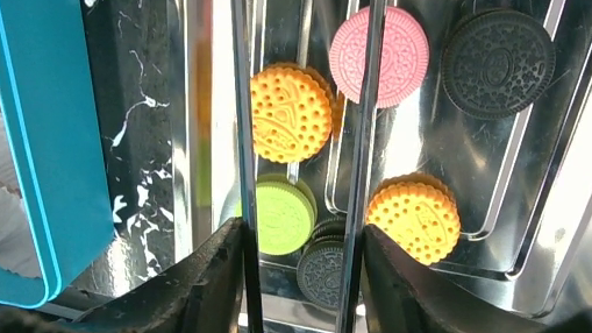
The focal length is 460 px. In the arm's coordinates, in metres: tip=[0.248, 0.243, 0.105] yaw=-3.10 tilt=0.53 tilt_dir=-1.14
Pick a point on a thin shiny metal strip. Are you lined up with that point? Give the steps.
Thin shiny metal strip: pixel (250, 239)
Spot straight below the gripper: (344, 143)
Offset right in the image ≈ -0.012 m
Offset up in the image ≈ 0.005 m (as if seen from straight overhead; perspective puts the point's pixel below the landing spot)
Image right, in the arm's axes = (cos(yaw), sin(yaw)) = (cos(-3.10), sin(-3.10)) = (-0.999, -0.042)
Image up, in the arm's axes = (-sin(yaw), cos(yaw)) = (0.042, -0.999)
Move = offset right × image right + offset up × image up = -0.012 × (-0.999, -0.042) + 0.005 × (0.042, -0.999) = (0.012, -0.004) m
Target = tip + move = (0.248, 0.243) + (0.012, -0.004) = (0.260, 0.239) m
Length of the move = √(0.012² + (-0.004)²) = 0.013 m
Lined up (within 0.02 m)? 0.013 < 0.02, so yes
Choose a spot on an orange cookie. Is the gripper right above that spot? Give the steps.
Orange cookie: pixel (292, 107)
Spot straight below the gripper: (344, 143)
Offset right in the image ≈ -0.023 m
Offset up in the image ≈ 0.021 m
Image right, in the arm's axes = (cos(yaw), sin(yaw)) = (cos(-3.10), sin(-3.10)) = (-0.999, -0.042)
Image up, in the arm's axes = (-sin(yaw), cos(yaw)) = (0.042, -0.999)
Move = offset right × image right + offset up × image up = -0.023 × (-0.999, -0.042) + 0.021 × (0.042, -0.999) = (0.024, -0.020) m
Target = tip + move = (0.248, 0.243) + (0.024, -0.020) = (0.272, 0.223) m
Length of the move = √(0.024² + (-0.020)²) = 0.031 m
Lined up (within 0.02 m)? 0.031 ≥ 0.02, so no
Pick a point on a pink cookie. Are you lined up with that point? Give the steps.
Pink cookie: pixel (405, 55)
Spot straight below the gripper: (344, 143)
Offset right in the image ≈ 0.028 m
Offset up in the image ≈ 0.046 m
Image right, in the arm's axes = (cos(yaw), sin(yaw)) = (cos(-3.10), sin(-3.10)) = (-0.999, -0.042)
Image up, in the arm's axes = (-sin(yaw), cos(yaw)) = (0.042, -0.999)
Move = offset right × image right + offset up × image up = 0.028 × (-0.999, -0.042) + 0.046 × (0.042, -0.999) = (-0.026, -0.047) m
Target = tip + move = (0.248, 0.243) + (-0.026, -0.047) = (0.222, 0.196) m
Length of the move = √((-0.026)² + (-0.047)²) = 0.054 m
Lined up (within 0.02 m)? 0.054 ≥ 0.02, so no
